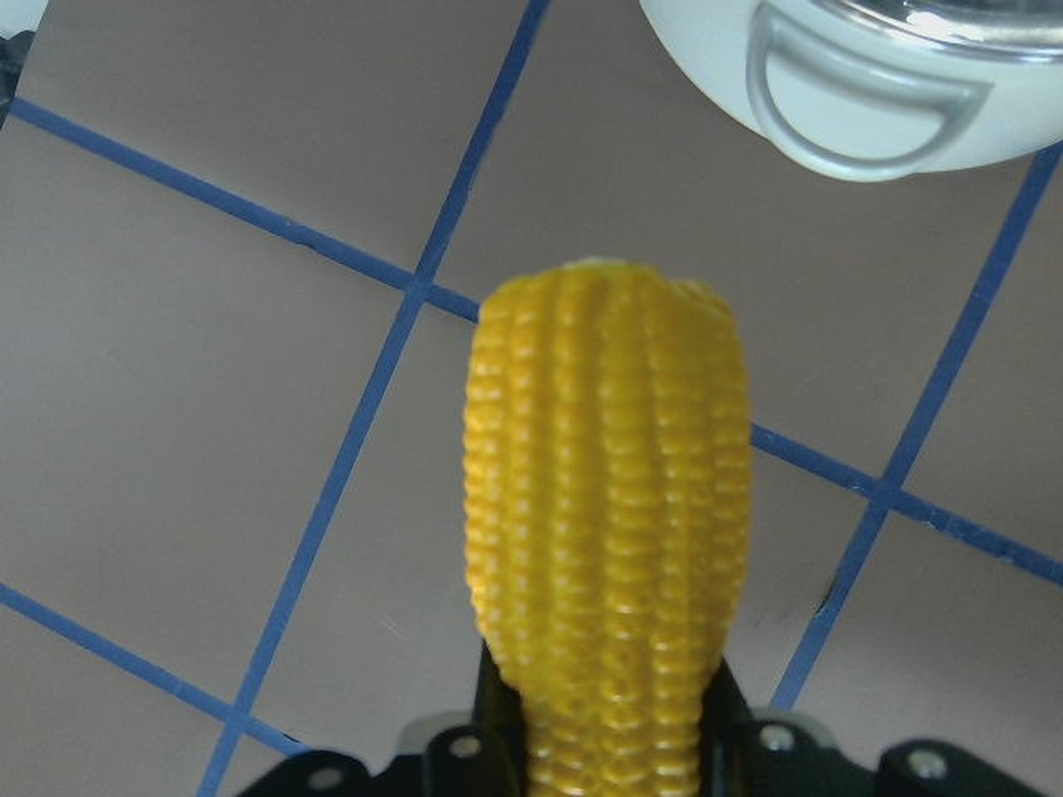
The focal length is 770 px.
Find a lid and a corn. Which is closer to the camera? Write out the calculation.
Lid: at (1005, 29), depth ~ 21.3 cm
Corn: at (607, 410), depth ~ 13.0 cm
Compare the depths: 13.0 < 21.3
Closer to the camera: corn
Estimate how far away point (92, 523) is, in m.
0.395
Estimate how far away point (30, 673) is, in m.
0.402
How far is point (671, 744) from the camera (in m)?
0.128
